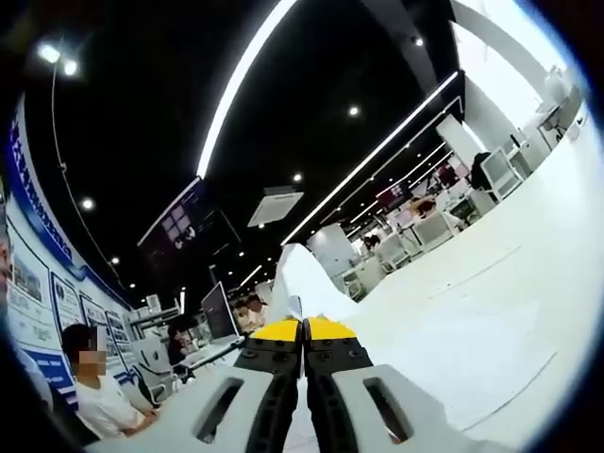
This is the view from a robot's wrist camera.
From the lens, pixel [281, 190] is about 3.6 metres away.
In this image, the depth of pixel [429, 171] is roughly 4.9 metres.
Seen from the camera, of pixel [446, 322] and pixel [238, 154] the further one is pixel [238, 154].
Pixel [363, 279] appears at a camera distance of 3.6 metres.
